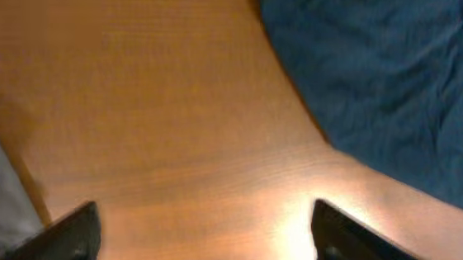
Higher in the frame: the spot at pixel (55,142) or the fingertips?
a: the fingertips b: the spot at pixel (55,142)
b

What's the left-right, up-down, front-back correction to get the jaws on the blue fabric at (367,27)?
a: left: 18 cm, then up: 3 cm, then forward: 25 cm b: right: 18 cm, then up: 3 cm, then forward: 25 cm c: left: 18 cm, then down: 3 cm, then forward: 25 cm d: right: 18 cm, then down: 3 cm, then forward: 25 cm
b

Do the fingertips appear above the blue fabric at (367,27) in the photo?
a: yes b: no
b

